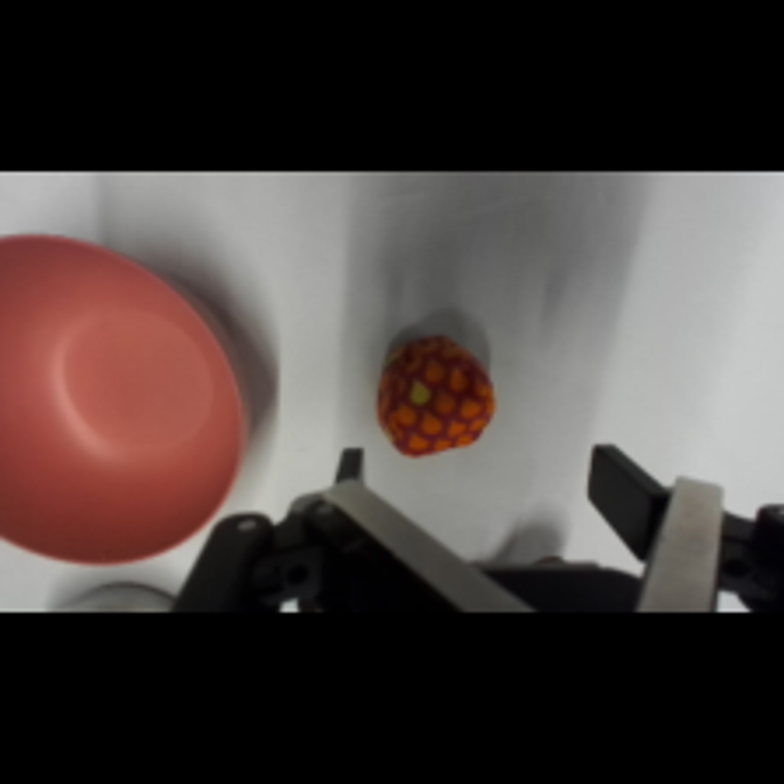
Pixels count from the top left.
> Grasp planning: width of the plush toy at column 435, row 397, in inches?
2.2
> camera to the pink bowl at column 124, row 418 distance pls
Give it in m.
0.268
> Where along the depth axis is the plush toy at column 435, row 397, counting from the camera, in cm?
20.8
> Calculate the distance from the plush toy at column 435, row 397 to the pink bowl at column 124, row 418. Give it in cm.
20.1
